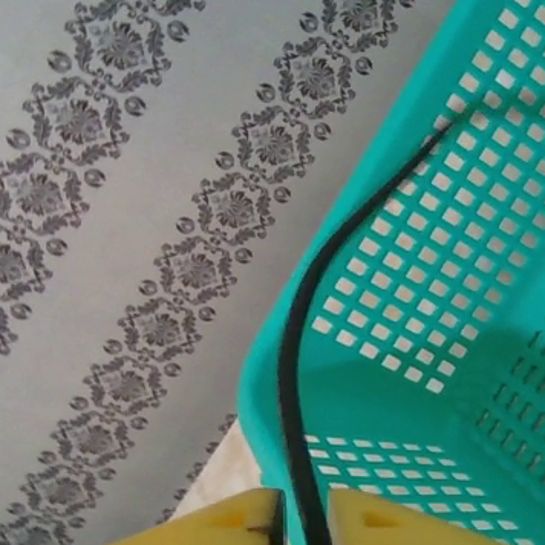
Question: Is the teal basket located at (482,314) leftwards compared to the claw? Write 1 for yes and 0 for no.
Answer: 0

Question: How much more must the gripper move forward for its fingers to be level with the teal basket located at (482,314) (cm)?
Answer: ~19.3 centimeters

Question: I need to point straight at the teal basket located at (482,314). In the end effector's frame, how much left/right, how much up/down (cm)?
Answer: right: 8.9 centimeters, down: 6.8 centimeters

